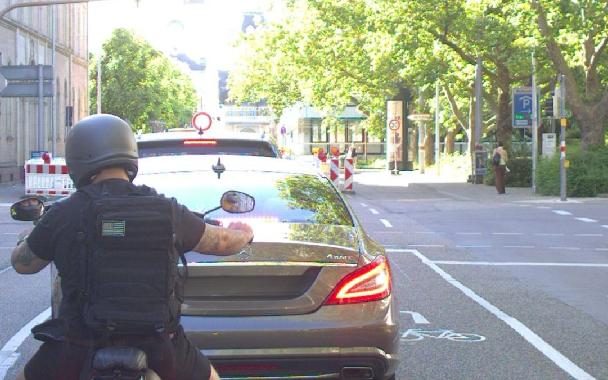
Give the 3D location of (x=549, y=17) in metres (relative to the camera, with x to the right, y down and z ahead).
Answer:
(7.14, -4.99, 56.25)

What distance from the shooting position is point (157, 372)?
662cm

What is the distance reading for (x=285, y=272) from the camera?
9720mm

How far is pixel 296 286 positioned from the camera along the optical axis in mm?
9754

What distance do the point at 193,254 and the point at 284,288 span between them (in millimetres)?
2799

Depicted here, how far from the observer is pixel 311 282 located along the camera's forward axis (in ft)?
31.6

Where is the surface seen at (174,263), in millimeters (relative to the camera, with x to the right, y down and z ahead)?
(-454, 255, 6733)

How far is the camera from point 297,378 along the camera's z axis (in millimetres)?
9630

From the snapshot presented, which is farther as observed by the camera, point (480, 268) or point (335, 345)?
point (480, 268)

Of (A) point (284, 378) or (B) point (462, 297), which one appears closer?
(A) point (284, 378)

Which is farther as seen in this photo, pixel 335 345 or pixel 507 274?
pixel 507 274

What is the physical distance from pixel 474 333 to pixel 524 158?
47.7 metres

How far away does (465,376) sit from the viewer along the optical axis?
41.7ft

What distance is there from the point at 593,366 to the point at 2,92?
51420mm

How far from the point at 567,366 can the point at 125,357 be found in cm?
702

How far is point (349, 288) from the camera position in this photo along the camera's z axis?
9.75 metres

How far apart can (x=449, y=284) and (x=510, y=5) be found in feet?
119

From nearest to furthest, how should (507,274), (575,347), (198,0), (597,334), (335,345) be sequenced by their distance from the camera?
(335,345) < (575,347) < (597,334) < (507,274) < (198,0)

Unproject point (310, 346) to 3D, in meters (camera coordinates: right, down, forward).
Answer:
(0.03, 0.78, 9.62)

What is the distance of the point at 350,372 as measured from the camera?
976 centimetres

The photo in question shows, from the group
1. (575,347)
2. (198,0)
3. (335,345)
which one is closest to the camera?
(335,345)

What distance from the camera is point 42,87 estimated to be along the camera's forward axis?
212ft

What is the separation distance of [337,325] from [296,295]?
0.85ft
